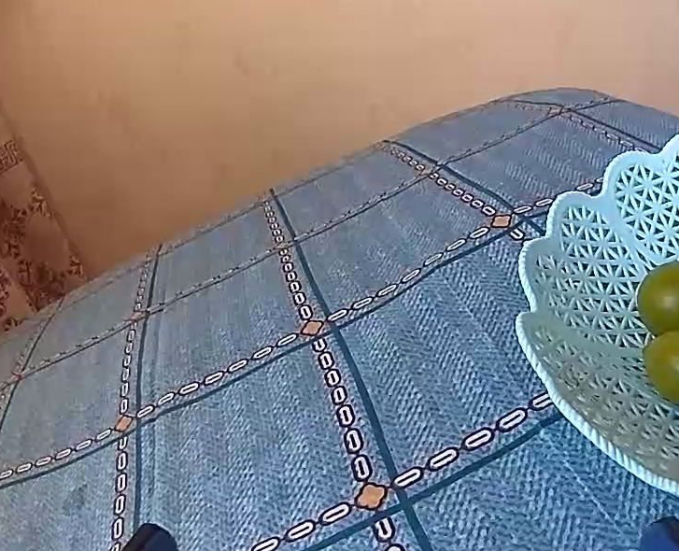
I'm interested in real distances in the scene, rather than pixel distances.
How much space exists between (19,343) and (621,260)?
52.0 cm

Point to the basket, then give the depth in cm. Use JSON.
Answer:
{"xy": [601, 326], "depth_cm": 20.7}

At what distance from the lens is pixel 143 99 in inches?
42.43

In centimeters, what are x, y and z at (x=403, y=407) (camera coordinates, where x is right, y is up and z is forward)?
(2.8, -5.8, 24.7)

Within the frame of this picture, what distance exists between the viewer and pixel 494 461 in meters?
0.203

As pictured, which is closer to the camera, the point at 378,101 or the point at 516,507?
the point at 516,507

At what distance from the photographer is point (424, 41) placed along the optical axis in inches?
43.76

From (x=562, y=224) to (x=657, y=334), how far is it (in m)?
0.060

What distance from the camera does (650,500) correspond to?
15.9cm

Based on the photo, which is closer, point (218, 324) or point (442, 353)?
point (442, 353)

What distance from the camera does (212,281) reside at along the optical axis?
43.3cm

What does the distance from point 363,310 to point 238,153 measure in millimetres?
904

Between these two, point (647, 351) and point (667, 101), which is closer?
point (647, 351)

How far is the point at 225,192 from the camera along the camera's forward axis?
46.62 inches

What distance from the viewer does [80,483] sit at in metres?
0.287

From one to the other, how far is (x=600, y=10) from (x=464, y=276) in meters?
1.133

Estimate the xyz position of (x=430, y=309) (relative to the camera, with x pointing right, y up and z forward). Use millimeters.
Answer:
(47, -17, 295)

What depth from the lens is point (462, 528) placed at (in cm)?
18.4
